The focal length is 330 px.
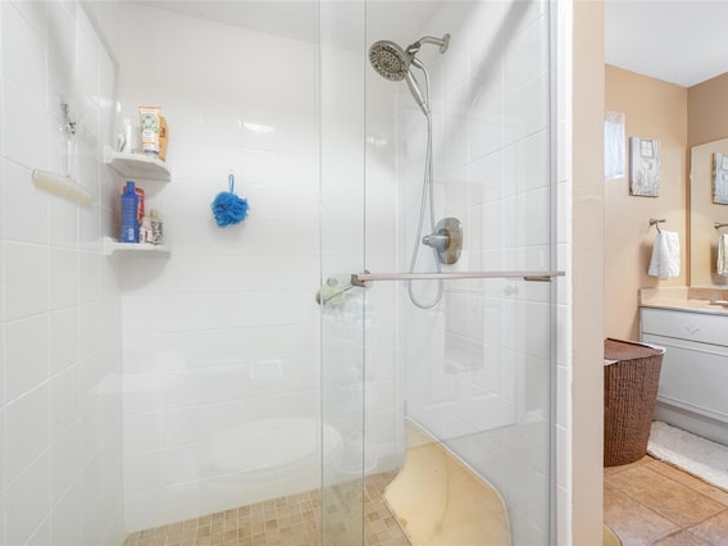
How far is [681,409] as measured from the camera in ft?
7.08

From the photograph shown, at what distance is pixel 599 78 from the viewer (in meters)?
0.99

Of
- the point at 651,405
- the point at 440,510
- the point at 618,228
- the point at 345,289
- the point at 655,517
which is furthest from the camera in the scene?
the point at 618,228

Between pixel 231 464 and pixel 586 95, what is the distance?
1917mm

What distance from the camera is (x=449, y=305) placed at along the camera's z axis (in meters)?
1.14

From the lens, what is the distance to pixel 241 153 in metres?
1.50

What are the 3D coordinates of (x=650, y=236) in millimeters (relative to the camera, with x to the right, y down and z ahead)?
(2029, -261, 2448)

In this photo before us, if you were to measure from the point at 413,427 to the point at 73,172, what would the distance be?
4.53 ft

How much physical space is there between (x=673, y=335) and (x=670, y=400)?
41cm

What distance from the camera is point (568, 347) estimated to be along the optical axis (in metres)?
0.98

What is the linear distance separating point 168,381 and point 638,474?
2281mm

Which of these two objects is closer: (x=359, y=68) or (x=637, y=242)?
(x=359, y=68)

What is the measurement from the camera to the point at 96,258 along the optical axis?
44.0 inches

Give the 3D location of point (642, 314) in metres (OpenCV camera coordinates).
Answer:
(1.92, 0.29, 2.38)

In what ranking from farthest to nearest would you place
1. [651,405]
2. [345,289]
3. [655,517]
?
[651,405], [655,517], [345,289]

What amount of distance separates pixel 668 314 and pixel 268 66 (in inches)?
111

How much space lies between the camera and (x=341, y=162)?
37.9 inches

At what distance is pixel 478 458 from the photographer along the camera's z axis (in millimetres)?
1132

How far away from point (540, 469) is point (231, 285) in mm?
1357

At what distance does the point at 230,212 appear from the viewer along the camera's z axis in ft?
4.66

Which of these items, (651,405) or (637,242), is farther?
(637,242)

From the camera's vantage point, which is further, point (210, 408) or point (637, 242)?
point (637, 242)

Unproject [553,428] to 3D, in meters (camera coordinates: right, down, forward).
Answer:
(0.56, 0.47, 1.02)
